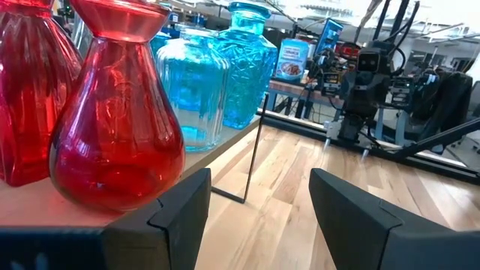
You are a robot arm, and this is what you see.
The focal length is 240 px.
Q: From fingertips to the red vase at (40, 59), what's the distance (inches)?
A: roughly 5.2 inches
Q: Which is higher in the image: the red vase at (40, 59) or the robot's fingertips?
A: the red vase at (40, 59)
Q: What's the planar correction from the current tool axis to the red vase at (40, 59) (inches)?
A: left 4.6 inches and up 2.0 inches
